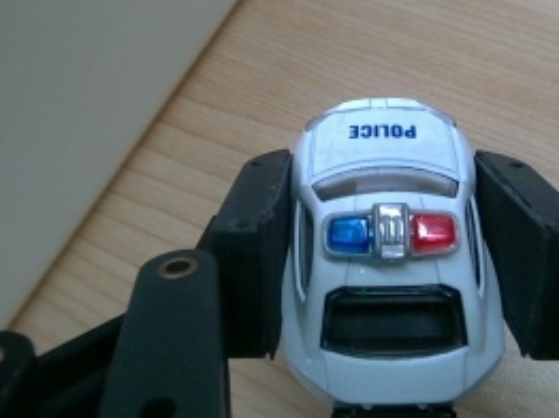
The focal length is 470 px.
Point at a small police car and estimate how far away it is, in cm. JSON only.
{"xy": [391, 338], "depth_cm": 7.6}
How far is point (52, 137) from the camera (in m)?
0.119
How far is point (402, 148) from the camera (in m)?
0.091
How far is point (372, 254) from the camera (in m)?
0.080
